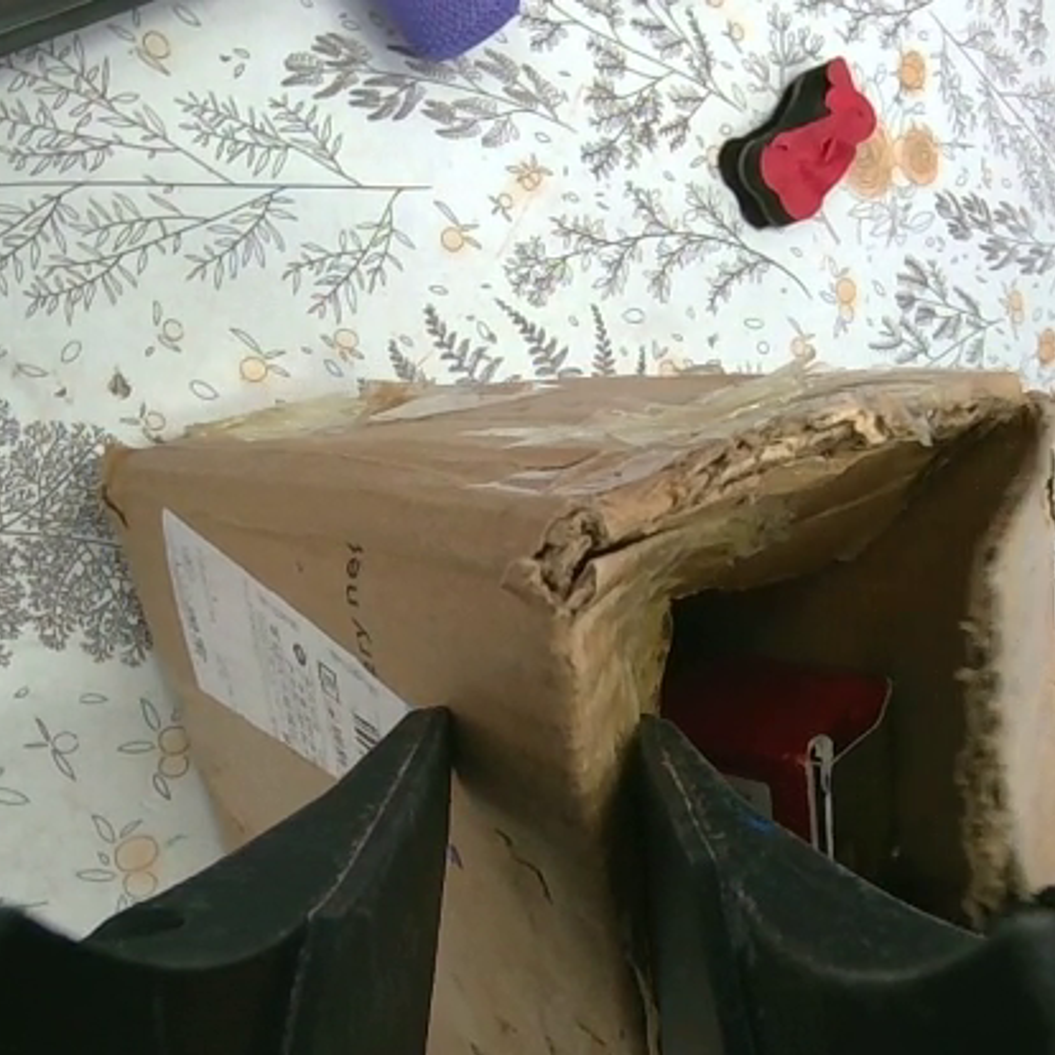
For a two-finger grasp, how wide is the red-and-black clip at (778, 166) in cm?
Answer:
4.1
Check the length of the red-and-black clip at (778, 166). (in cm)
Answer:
7.4
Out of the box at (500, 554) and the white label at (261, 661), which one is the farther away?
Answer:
white label
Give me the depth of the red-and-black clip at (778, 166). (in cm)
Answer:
41.1
